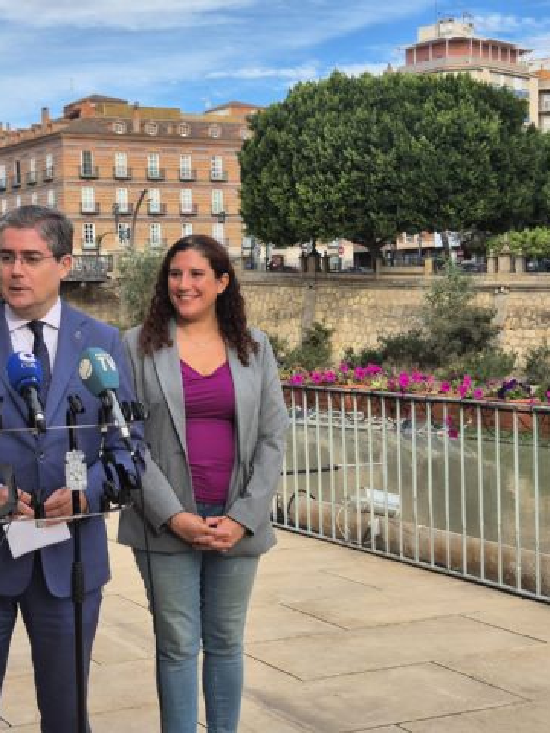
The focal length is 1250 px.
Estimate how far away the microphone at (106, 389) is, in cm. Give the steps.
Opposite edges: (83, 353), (133, 453)
Actual size across the view ≈ 26.5 cm
Size in pixels = √((133 - 83)² + (453 - 353)²) = 112 px
Depth = focal length × actual size / size in pixels = 1250 × 26.5 / 112 = 295.8 cm
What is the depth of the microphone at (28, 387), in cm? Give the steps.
Opposite edges: (25, 353), (30, 426)
Actual size across the view ≈ 17.0 cm
Size in pixels = √((30 - 25)² + (426 - 353)²) = 73 px
Depth = focal length × actual size / size in pixels = 1250 × 17.0 / 73 = 291.1 cm
